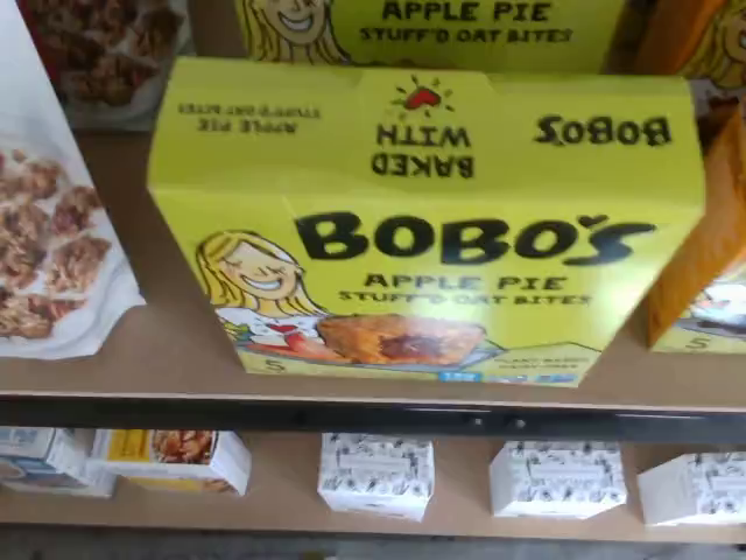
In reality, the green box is 6.0 in wide.
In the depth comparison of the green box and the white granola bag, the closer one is the green box.
